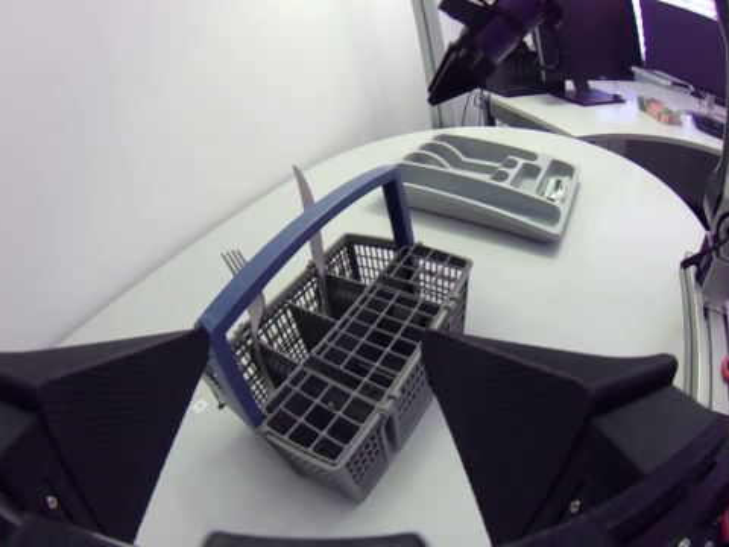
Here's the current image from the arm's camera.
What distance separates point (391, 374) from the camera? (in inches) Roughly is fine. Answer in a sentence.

Seen from the camera, point (391, 374) lies at a depth of 9 inches.

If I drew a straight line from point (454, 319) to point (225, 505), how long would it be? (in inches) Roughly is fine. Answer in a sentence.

The distance from point (454, 319) to point (225, 505) is 11 inches.

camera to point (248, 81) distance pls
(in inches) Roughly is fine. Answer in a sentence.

The distance between the lens and point (248, 81) is 27 inches.

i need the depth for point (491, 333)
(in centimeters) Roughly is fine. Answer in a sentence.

The estimated depth of point (491, 333) from the camera is 39 centimeters.

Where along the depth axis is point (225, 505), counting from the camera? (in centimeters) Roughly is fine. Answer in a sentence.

From the viewpoint of this photo, point (225, 505) is 26 centimeters away.

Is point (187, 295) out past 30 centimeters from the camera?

yes

